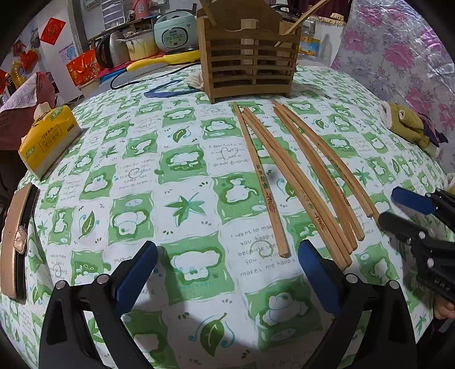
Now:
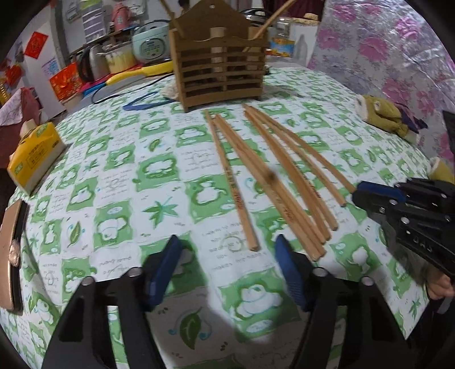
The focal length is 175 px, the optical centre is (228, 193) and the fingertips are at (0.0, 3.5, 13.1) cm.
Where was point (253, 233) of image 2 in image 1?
[284, 238]
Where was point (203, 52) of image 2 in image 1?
[233, 43]
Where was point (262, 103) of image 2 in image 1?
[290, 101]
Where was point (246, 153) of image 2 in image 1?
[277, 152]
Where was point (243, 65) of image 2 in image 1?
[274, 60]
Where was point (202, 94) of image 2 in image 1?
[230, 85]
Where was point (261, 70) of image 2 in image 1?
[291, 67]
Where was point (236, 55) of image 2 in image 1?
[267, 49]
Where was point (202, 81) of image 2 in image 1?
[231, 73]
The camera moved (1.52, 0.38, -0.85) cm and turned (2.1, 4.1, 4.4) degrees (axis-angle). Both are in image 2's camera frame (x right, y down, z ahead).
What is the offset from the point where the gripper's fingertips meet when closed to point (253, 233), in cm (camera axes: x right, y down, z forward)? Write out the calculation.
Match in image 1: (284, 238)
Lens distortion: too large to triangulate
Estimated depth ≈ 12.8 cm
Right of the camera = (x - centre x) * depth / focal length = (253 - 228) * 12.8 / 175 = 1.8 cm
Down from the camera = (y - centre y) * depth / focal length = (233 - 193) * 12.8 / 175 = 2.9 cm
Offset = (right, down, depth) - fingertips = (1.8, 2.9, 12.8) - (0.0, 3.5, 13.1) = (1.8, -0.6, -0.3) cm
Between the fingers? yes
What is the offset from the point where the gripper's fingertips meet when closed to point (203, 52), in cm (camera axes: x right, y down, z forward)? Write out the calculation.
Match in image 1: (233, 43)
Lens distortion: too large to triangulate
Estimated depth ≈ 18.3 cm
Right of the camera ≈ -3.4 cm
Down from the camera ≈ -19.6 cm
Offset = (right, down, depth) - fingertips = (-3.4, -19.6, 18.3) - (0.0, 3.5, 13.1) = (-3.4, -23.1, 5.2) cm
Between the fingers? no
